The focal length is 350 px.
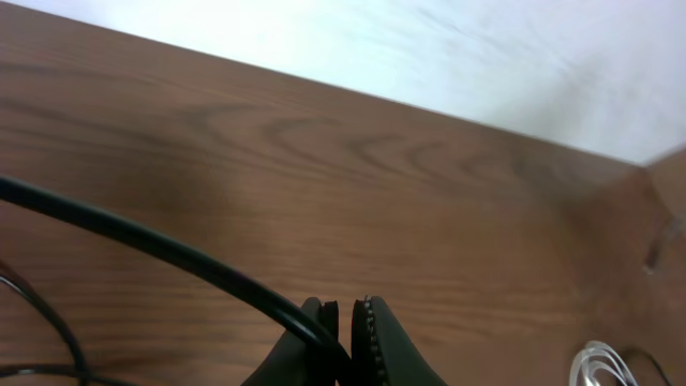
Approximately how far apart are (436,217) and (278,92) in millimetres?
264

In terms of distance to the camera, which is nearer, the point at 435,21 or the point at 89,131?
the point at 89,131

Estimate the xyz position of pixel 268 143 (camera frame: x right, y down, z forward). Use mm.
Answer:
(-88, -57, 398)

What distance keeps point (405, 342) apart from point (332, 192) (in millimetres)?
343

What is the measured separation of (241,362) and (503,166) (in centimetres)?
51.5

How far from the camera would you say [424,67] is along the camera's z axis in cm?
49.1

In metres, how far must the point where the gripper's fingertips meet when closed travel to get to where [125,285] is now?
0.25

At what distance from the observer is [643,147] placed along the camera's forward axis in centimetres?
82.4

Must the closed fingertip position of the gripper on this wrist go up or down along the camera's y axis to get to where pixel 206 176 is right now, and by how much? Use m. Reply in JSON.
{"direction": "up", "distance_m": 0.051}

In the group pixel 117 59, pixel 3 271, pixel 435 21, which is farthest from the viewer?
pixel 435 21

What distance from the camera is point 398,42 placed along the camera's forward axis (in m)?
0.45

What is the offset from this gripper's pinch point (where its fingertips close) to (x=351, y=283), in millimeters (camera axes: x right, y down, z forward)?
(6, 60, 269)

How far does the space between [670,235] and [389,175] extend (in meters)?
0.77

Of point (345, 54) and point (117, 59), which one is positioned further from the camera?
point (345, 54)

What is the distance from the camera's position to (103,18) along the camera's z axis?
36.0 centimetres

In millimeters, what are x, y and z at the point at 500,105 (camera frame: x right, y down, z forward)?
(265, -151, 597)

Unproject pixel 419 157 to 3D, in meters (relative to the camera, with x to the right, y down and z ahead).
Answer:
(0.108, -0.053, 0.511)

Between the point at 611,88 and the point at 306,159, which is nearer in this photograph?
the point at 306,159

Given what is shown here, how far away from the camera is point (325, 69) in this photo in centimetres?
46.6

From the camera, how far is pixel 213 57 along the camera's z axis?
42.0 centimetres

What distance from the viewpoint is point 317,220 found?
381 millimetres

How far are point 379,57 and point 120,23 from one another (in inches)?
11.86

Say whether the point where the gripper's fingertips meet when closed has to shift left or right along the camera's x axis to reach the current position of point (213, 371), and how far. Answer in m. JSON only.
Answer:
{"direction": "left", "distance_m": 0.103}

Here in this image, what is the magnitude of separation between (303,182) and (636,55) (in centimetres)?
55.8

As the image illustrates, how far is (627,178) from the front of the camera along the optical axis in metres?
0.84

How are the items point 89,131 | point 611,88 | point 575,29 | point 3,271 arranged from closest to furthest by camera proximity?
point 3,271, point 89,131, point 575,29, point 611,88

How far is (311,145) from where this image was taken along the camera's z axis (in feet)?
1.40
